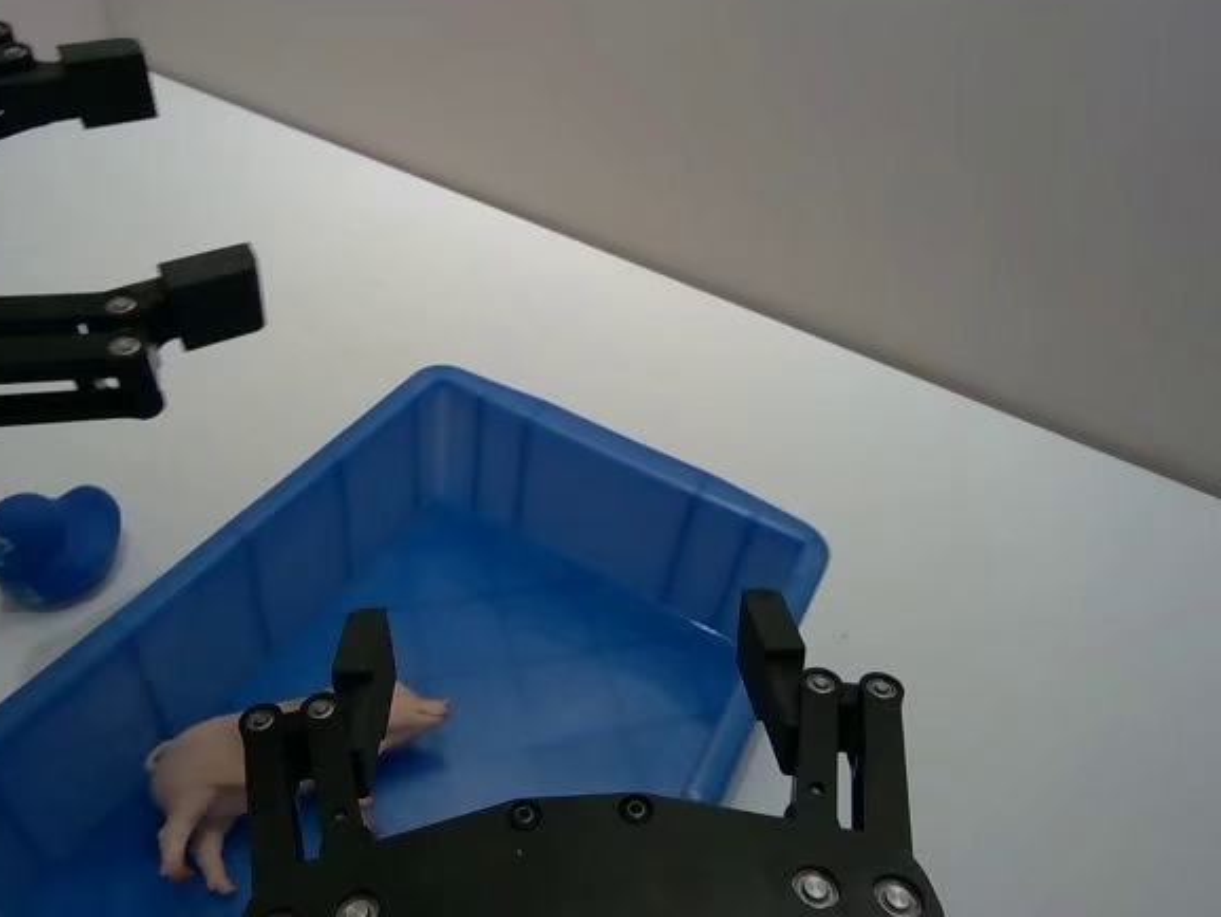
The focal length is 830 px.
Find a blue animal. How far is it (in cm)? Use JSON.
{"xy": [49, 544], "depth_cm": 31.8}
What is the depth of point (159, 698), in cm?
25.9
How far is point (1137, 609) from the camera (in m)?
0.379
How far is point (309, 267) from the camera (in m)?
0.544
